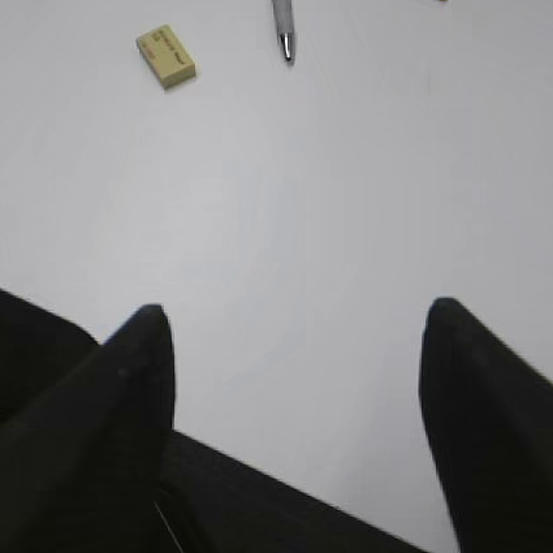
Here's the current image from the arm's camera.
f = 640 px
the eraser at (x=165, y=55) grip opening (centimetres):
2.2
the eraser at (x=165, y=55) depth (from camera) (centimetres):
36.2
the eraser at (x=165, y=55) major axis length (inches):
1.4
